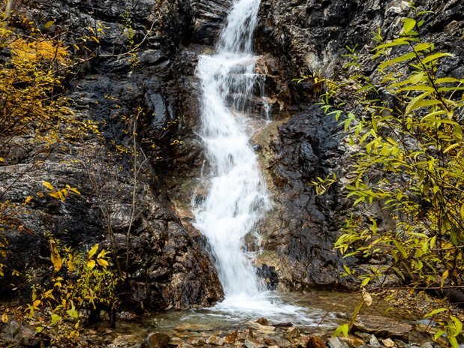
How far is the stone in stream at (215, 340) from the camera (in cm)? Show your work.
Edges: (206, 339), (225, 343)
Real size ≈ 28.4 cm
Size in pixels = sqrt((225 - 206)^2 + (343 - 339)^2) = 19 px
Focal length ≈ 300 px
Depth = focal length * real size / size in pixels = 300 * 28.4 / 19 = 448.4 cm
